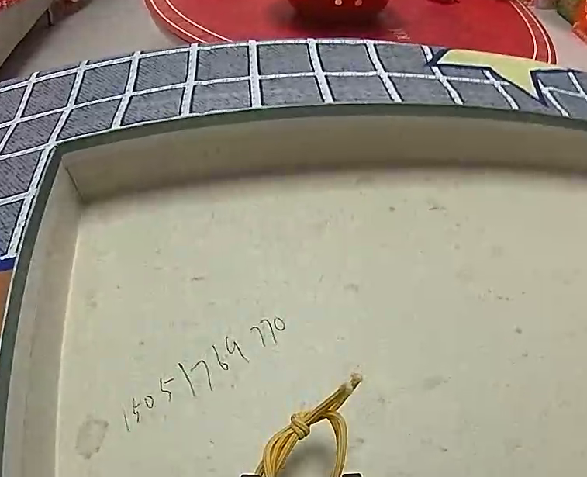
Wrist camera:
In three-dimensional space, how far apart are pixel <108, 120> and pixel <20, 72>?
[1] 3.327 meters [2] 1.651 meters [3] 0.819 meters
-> [2]
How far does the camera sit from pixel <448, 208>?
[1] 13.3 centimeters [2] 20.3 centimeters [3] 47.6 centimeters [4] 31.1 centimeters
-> [2]
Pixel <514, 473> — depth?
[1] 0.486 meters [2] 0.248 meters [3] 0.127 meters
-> [3]
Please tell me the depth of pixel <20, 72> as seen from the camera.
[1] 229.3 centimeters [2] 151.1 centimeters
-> [2]
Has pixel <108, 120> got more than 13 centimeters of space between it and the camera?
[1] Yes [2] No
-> [1]
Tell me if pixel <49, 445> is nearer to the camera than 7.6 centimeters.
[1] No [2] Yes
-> [1]
